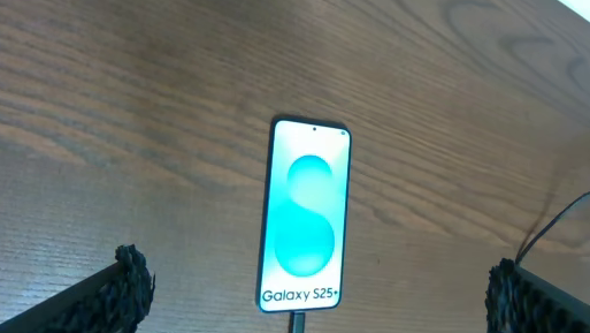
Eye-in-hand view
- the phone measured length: 6.3 inches
